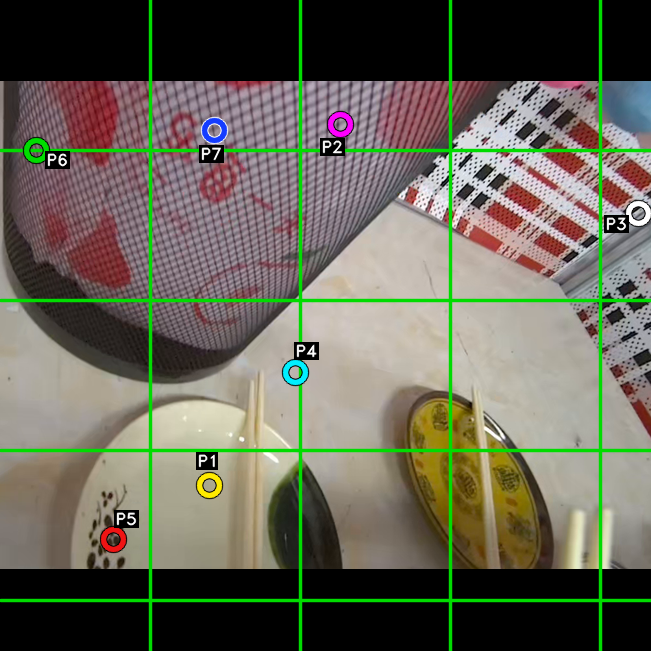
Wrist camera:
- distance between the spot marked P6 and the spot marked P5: 17 centimetres.
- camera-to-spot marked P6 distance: 17 centimetres.
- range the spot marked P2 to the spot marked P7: 4 centimetres.
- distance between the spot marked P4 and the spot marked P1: 12 centimetres.
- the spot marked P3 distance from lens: 82 centimetres.
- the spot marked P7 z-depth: 15 centimetres.
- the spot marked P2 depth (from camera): 16 centimetres.
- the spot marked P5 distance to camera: 19 centimetres.
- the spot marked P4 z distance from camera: 34 centimetres.
